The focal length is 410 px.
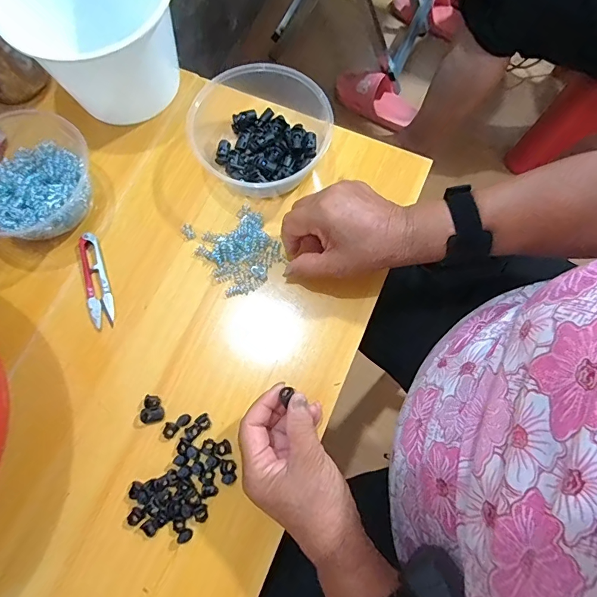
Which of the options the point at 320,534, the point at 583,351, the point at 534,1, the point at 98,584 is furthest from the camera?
the point at 534,1

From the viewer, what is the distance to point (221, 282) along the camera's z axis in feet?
1.394

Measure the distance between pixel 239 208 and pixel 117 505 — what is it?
30.9 centimetres

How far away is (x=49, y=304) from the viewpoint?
16.65 inches

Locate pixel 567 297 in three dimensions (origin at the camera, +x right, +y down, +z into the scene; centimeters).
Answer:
(14.8, 0.0, 22.7)

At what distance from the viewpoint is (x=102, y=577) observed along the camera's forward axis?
349mm

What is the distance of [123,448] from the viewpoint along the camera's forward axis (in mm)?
381

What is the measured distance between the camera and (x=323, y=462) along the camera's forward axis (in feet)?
1.042

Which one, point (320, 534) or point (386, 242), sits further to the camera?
point (386, 242)

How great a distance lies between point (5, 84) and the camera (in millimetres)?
461

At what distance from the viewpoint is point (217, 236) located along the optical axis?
0.436 metres

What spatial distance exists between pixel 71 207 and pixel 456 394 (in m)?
0.394

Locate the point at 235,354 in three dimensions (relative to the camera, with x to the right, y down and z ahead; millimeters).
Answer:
(-62, 55, 405)

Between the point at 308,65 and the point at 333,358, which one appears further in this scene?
the point at 308,65

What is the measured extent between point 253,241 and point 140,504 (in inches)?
10.50

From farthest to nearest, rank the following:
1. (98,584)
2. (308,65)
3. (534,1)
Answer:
(308,65)
(534,1)
(98,584)

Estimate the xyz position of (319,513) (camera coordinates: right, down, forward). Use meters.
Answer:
(0.015, 0.155, 0.297)

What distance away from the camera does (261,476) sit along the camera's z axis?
319 millimetres

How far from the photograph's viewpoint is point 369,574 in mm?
280

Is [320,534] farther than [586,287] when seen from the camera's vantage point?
Yes

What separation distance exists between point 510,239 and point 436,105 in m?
0.649

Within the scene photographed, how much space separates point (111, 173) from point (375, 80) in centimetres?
78.1

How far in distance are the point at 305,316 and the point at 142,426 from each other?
187mm
